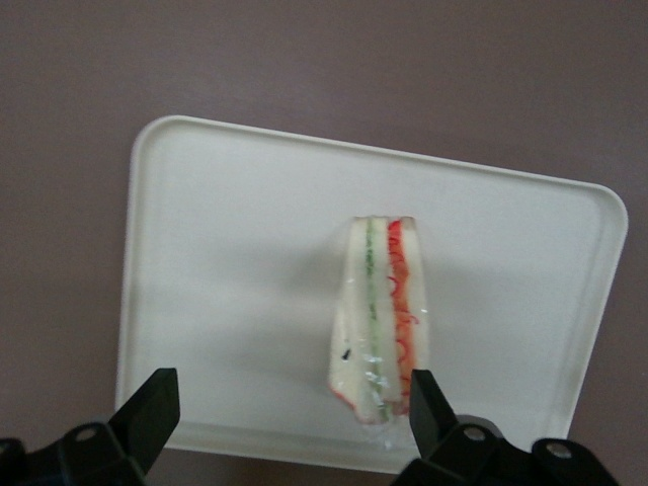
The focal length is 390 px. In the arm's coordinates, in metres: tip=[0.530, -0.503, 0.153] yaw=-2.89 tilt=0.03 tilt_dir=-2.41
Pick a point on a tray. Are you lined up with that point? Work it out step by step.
Tray: pixel (241, 212)
Going straight down, the gripper lands at: (304, 286)
Offset right in the picture ≈ -0.048 m
Offset up in the picture ≈ 0.060 m
Picture right, in the arm's axes = (cos(yaw), sin(yaw)) = (cos(-2.89), sin(-2.89)) = (-0.969, -0.249)
Picture up, in the arm's axes = (-sin(yaw), cos(yaw)) = (0.249, -0.969)
Move = offset right × picture right + offset up × picture up = -0.048 × (-0.969, -0.249) + 0.060 × (0.249, -0.969) = (0.061, -0.046) m
New position = tip + move = (0.530, -0.503) + (0.061, -0.046) = (0.591, -0.549) m
Length of the move = √(0.061² + (-0.046)²) = 0.076 m
Lined up (within 0.02 m)? 0.076 ≥ 0.02, so no
